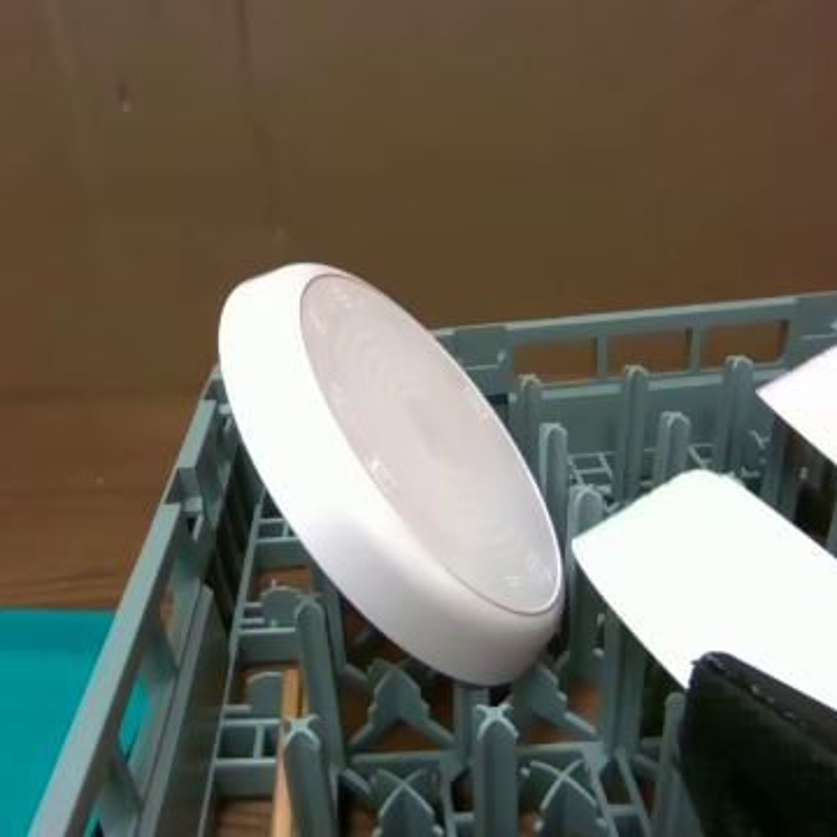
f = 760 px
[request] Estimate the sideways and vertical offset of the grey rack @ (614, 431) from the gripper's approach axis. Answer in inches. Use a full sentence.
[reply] To center the grey rack @ (614, 431) on the tool axis, the gripper moves 6.6 in to the right and 4.7 in down.
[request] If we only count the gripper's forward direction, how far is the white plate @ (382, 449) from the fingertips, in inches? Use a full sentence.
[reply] The approach depth from the fingertips to the white plate @ (382, 449) is about 5.7 in.
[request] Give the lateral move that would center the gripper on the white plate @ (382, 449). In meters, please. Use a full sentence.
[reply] Lining my fingers up with the white plate @ (382, 449) takes a sideways move of 0.019 m to the right.
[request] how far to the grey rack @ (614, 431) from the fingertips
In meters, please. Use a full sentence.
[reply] From the fingertips, the distance to the grey rack @ (614, 431) comes to 0.385 m.
